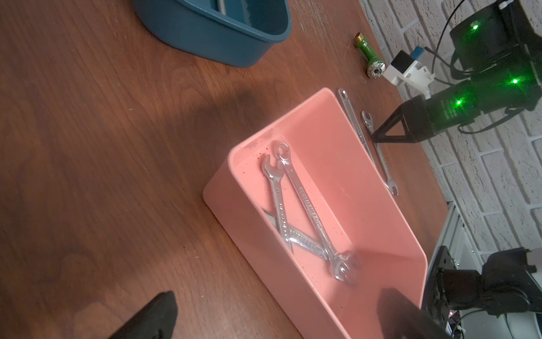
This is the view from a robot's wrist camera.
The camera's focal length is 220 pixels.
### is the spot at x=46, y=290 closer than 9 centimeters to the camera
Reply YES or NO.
NO

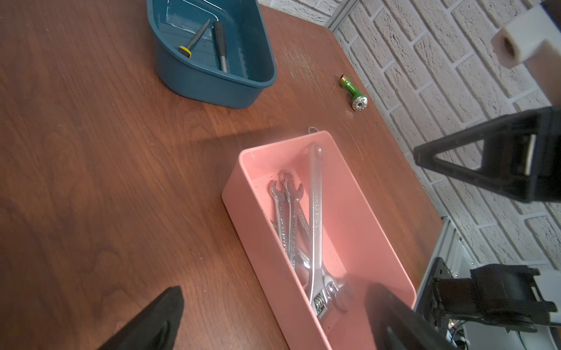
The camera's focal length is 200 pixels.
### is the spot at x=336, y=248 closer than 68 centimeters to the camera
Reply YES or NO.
YES

